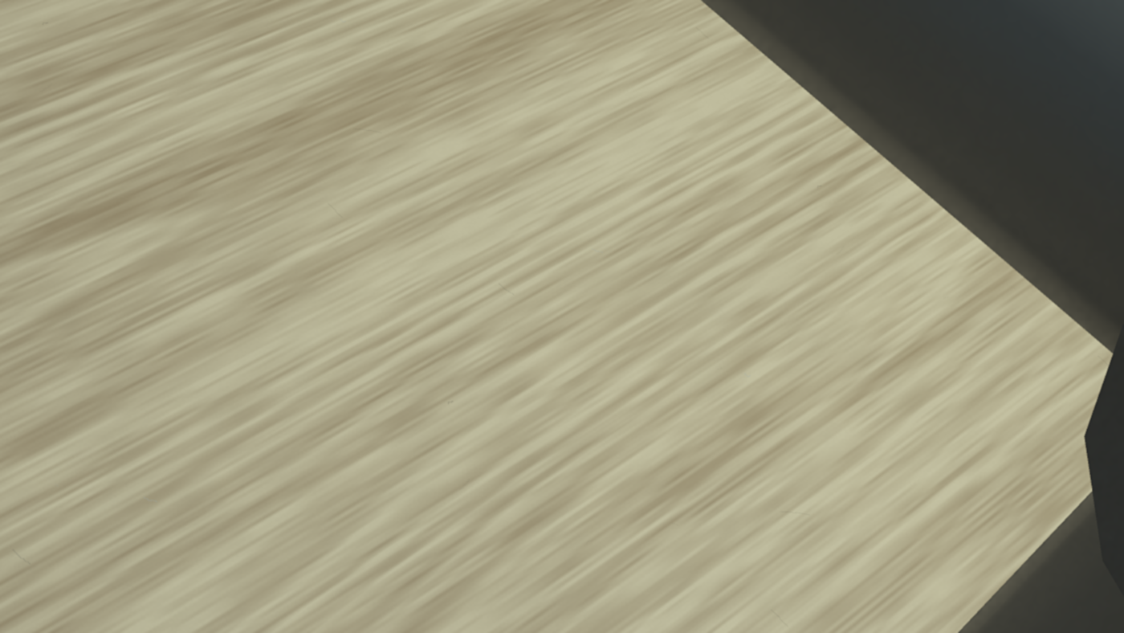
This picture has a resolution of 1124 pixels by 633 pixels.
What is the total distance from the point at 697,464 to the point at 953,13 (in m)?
0.418

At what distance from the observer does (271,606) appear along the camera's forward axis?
2.108ft

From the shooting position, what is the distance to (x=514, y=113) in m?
0.823

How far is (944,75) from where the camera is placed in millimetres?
323

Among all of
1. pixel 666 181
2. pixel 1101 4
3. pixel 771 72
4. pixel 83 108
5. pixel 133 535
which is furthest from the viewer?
pixel 771 72

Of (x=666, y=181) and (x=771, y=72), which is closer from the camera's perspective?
(x=666, y=181)

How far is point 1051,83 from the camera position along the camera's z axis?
0.309 metres

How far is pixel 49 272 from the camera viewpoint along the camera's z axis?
703 millimetres

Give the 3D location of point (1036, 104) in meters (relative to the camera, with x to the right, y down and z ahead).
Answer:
(0.063, -0.028, 0.311)

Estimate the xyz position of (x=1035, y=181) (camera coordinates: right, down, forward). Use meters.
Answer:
(0.063, -0.018, 0.312)

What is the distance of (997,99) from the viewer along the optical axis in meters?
0.316

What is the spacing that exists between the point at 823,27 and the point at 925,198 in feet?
1.729

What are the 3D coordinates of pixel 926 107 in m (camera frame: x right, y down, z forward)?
(0.051, -0.029, 0.328)

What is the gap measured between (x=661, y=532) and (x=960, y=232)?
21.0 cm

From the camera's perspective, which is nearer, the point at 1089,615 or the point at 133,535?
the point at 1089,615

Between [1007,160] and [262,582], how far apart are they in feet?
1.221

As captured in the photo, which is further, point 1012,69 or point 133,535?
point 133,535

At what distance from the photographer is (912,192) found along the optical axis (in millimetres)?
861

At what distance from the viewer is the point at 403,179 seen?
781 mm

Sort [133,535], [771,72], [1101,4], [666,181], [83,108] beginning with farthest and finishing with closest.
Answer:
[771,72] → [666,181] → [83,108] → [133,535] → [1101,4]

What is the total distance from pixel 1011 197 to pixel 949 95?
1.7 cm

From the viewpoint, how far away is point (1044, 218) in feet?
1.030

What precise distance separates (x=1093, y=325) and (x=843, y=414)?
44.8cm
